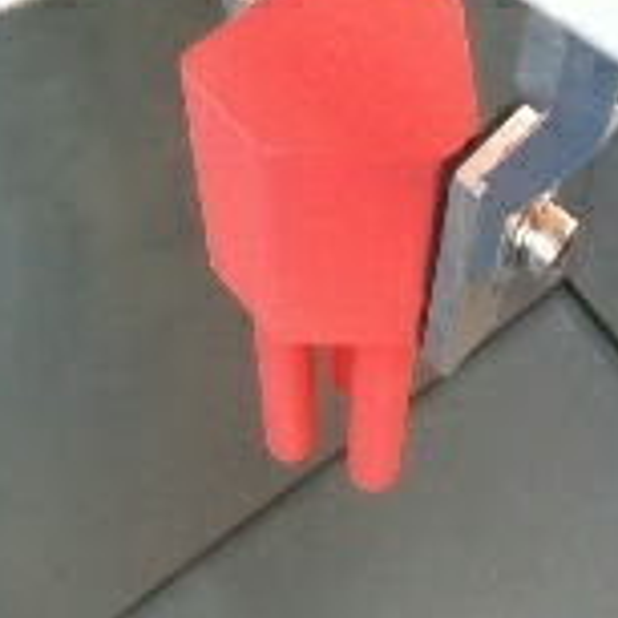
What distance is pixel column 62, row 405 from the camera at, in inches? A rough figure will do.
Roughly 11 in.

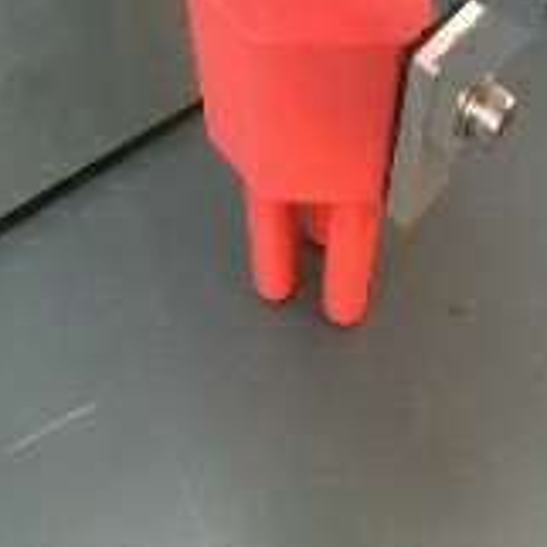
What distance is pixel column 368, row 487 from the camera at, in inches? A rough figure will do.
Roughly 7 in.

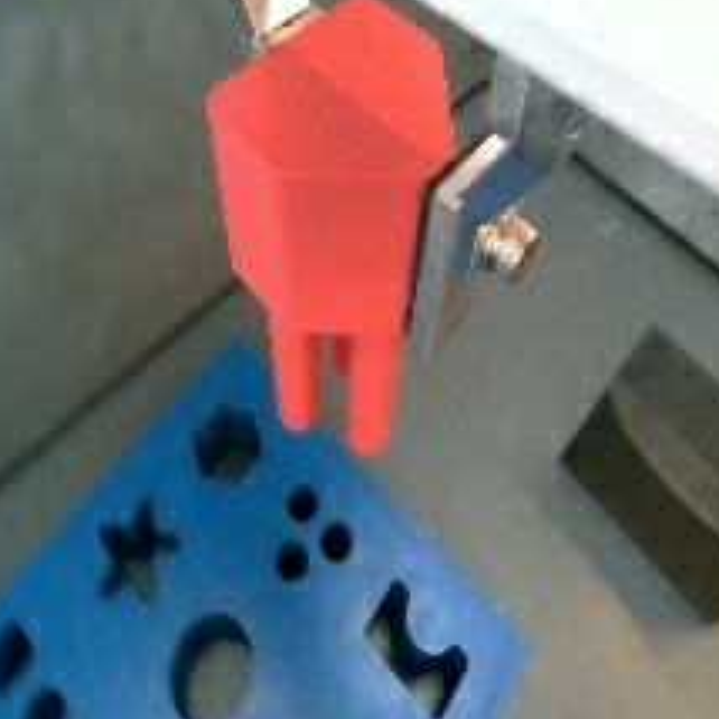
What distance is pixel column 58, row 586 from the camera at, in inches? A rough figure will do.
Roughly 11 in.

